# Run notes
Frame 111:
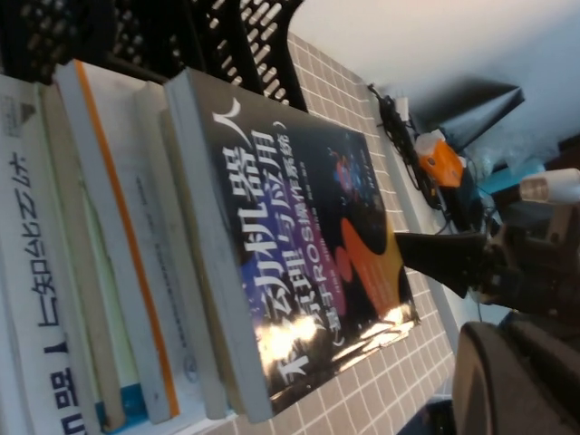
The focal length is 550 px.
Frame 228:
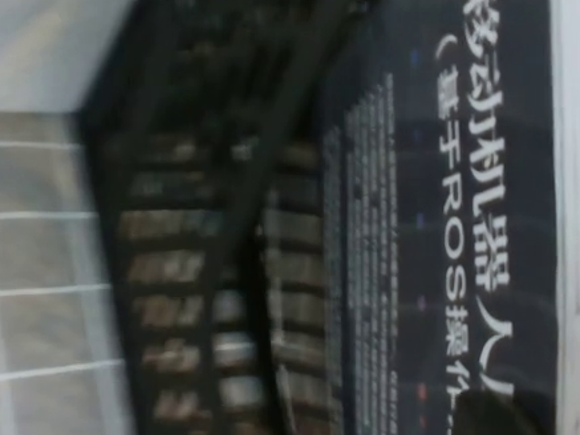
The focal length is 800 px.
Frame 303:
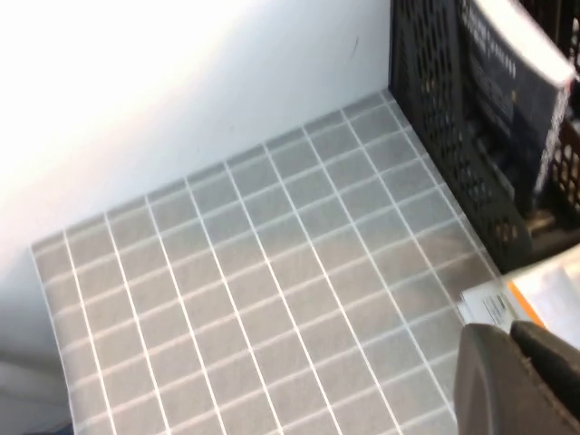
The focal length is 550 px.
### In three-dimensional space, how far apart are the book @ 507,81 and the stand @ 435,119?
approximately 16.4 centimetres

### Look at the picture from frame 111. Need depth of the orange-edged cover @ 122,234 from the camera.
approximately 26.4 centimetres

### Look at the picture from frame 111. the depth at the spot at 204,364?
approximately 27.5 centimetres

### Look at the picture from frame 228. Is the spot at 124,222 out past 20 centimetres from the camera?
yes

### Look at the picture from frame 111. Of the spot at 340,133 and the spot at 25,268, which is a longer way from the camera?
the spot at 340,133

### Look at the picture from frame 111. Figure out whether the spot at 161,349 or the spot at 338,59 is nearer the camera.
the spot at 161,349

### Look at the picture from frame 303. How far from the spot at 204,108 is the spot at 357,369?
approximately 30.9 centimetres

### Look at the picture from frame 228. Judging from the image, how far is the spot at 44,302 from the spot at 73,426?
approximately 6.6 centimetres

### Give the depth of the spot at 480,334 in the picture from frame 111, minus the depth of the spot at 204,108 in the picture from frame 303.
-47.6 centimetres

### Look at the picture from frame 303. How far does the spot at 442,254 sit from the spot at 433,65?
approximately 19.1 centimetres

